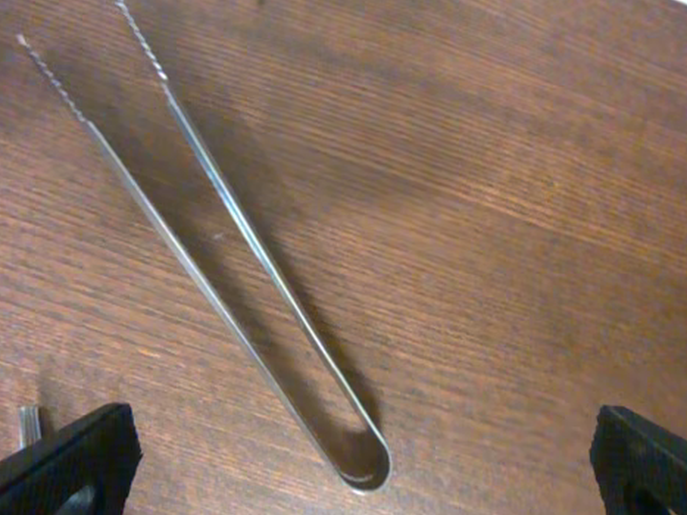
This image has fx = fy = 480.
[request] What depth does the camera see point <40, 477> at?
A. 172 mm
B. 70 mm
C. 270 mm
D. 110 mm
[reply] B. 70 mm
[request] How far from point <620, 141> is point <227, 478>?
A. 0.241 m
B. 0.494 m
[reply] A. 0.241 m
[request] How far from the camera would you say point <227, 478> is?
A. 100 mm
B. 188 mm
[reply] B. 188 mm
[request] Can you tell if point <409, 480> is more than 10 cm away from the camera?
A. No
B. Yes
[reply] B. Yes
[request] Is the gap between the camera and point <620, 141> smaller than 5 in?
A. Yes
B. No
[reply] B. No
